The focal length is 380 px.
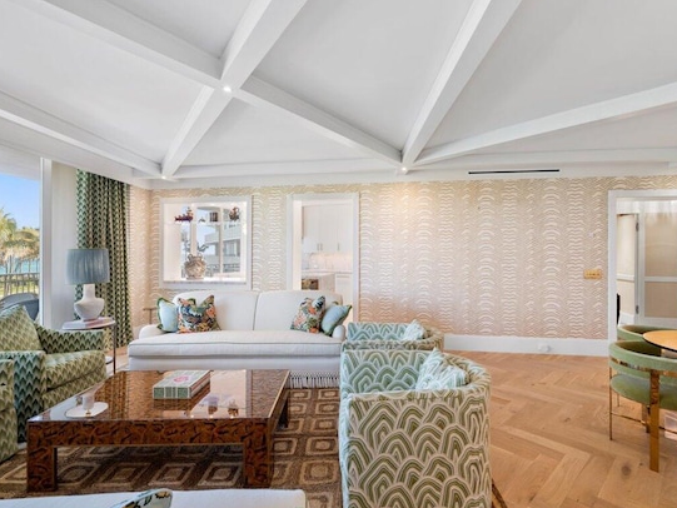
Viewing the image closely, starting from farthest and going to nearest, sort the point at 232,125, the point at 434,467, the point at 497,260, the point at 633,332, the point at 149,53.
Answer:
1. the point at 497,260
2. the point at 232,125
3. the point at 633,332
4. the point at 149,53
5. the point at 434,467

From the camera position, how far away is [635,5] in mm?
2011

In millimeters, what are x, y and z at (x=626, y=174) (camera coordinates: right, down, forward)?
(3633, -1001, 4664)

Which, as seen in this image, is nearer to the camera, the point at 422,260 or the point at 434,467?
the point at 434,467

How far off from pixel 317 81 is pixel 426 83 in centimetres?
82

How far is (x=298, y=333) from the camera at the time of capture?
12.7 feet

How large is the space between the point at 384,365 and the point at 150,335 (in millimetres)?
2696

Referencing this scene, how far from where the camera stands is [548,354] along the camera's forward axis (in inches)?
187

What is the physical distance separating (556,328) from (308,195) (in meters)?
3.79

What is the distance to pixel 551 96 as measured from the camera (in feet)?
9.89

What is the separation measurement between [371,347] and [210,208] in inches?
177

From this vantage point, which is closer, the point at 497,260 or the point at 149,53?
the point at 149,53

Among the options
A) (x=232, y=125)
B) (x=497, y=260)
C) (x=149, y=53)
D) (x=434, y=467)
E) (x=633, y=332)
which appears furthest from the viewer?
(x=497, y=260)

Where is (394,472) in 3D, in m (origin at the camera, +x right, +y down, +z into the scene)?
(0.25, 0.95, 1.64)

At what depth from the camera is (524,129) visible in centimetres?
357

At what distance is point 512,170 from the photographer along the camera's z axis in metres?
4.88

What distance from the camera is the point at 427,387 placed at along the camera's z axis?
1974 mm

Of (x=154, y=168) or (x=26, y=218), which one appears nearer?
(x=26, y=218)

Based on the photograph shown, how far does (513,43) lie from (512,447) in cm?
260

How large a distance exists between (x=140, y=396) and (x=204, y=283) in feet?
11.5

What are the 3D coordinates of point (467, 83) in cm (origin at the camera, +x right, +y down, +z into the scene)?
(97, -128, 282)

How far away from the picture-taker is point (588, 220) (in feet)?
15.6

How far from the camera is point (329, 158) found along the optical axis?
502cm
